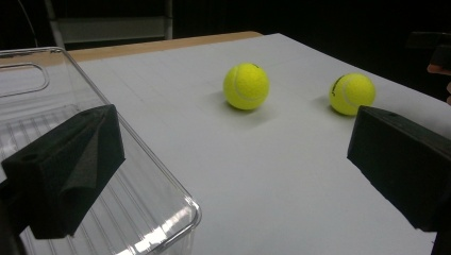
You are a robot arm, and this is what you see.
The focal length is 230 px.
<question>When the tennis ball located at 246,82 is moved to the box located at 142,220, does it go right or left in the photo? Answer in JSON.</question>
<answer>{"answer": "left"}</answer>
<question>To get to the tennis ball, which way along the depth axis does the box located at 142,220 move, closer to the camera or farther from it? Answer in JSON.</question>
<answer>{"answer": "farther"}</answer>
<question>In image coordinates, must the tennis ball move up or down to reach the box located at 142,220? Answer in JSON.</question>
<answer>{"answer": "down"}</answer>
